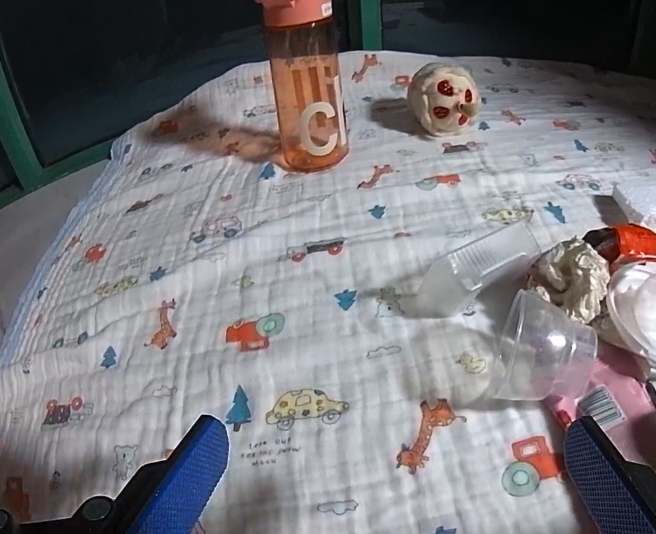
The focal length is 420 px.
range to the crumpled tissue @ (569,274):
230 mm
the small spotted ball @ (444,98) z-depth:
429 mm
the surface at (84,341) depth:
312 mm
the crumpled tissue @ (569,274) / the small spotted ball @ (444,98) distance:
279 mm
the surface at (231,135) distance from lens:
545 mm
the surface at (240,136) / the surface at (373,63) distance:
225 mm
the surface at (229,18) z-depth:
540 mm
